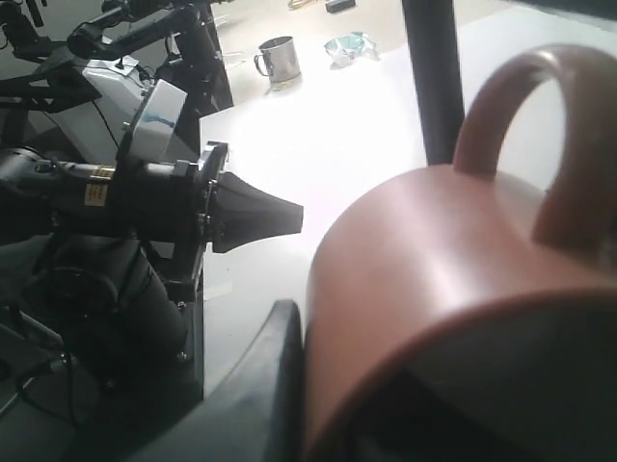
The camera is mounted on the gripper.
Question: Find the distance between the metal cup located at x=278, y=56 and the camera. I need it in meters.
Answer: 1.029 m

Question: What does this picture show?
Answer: A reddish-pink mug is tilted close to the camera above a white surface, with a black robot arm at the left and a metal mug in the background.

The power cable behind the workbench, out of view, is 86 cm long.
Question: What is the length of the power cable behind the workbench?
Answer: 86 cm

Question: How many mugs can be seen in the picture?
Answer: There are two mugs.

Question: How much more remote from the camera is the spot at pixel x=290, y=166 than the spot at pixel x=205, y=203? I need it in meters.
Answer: 0.371 m

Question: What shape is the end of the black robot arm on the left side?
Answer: It tapers to a narrow, blunt tip, like a cone.

